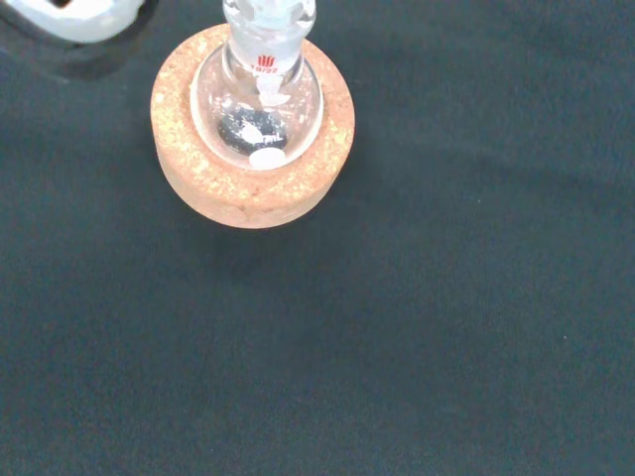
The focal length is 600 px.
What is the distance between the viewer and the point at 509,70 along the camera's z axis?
297 mm

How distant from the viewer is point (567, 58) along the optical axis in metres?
0.306

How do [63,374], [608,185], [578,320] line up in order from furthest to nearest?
[608,185] → [578,320] → [63,374]

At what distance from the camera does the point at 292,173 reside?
22.8cm

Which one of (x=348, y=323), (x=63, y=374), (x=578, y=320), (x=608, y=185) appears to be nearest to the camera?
(x=63, y=374)

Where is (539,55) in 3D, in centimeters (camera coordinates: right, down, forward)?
(10.9, -9.2, 30.4)

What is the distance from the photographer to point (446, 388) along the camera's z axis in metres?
0.249

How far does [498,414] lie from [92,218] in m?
0.181

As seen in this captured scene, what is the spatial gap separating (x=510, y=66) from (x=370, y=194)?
102mm

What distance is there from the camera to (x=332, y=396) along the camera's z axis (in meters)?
0.239

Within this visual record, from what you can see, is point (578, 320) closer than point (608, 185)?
Yes

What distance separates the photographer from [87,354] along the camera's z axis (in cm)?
22.5

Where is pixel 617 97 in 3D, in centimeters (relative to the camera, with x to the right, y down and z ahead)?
(14.9, -7.1, 30.7)

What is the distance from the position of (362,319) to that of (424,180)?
0.070 meters

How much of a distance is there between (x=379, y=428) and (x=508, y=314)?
7.5cm

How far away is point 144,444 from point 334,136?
0.135 meters

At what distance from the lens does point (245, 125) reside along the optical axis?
0.220 m

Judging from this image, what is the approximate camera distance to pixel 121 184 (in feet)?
0.800

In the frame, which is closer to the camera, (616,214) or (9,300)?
(9,300)

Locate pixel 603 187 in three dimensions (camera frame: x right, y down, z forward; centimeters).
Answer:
(13.4, -2.4, 29.0)

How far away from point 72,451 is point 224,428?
0.053 meters

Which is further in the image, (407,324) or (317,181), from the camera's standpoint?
(407,324)

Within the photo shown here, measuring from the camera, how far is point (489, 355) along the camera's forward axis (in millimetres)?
256
